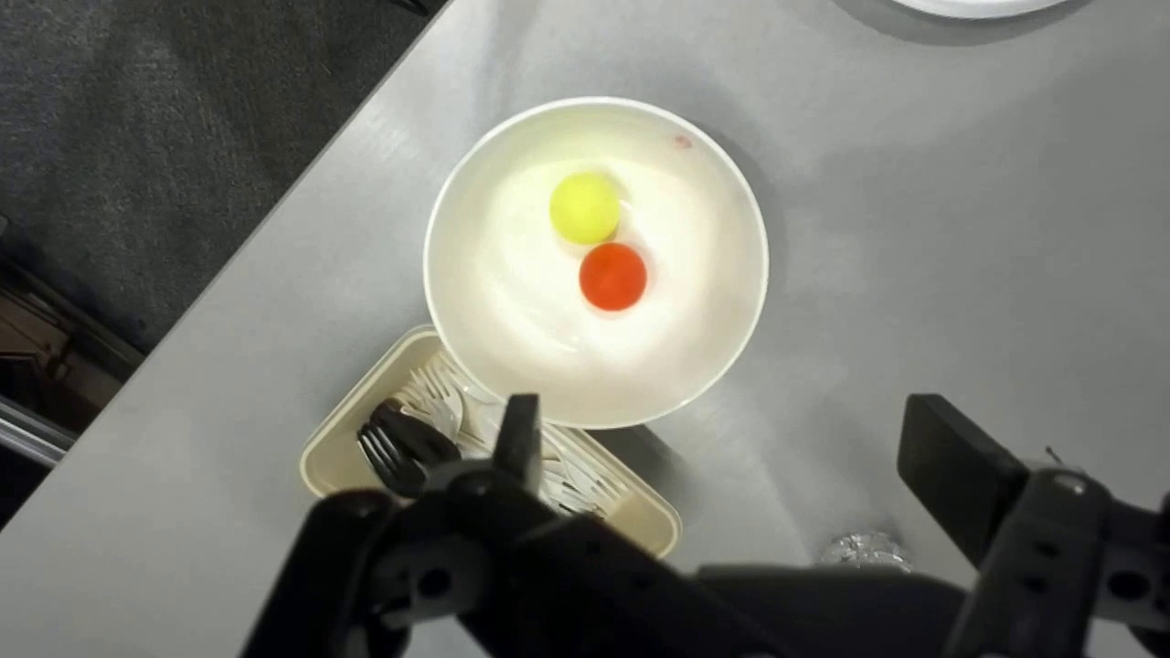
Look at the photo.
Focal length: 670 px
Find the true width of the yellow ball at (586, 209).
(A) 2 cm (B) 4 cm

B

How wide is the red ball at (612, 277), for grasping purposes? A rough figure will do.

4 cm

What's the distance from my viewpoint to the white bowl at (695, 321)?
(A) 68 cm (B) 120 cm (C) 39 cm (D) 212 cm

C

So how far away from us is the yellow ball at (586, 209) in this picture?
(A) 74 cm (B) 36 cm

B

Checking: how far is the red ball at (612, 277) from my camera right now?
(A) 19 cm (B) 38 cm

B

